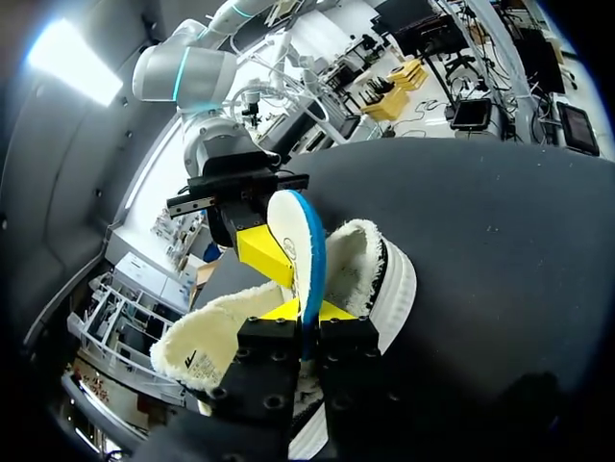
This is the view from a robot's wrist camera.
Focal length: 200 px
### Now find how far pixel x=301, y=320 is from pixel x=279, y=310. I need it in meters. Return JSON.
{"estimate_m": 0.012}

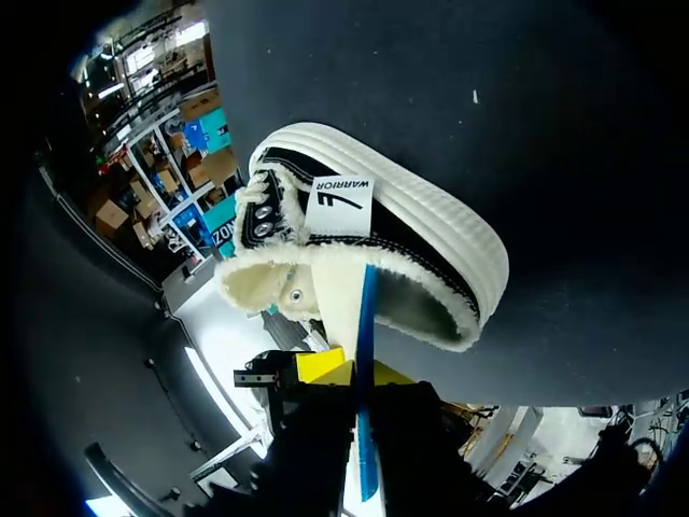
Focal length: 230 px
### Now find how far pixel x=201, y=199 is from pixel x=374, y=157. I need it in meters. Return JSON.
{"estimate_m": 3.185}

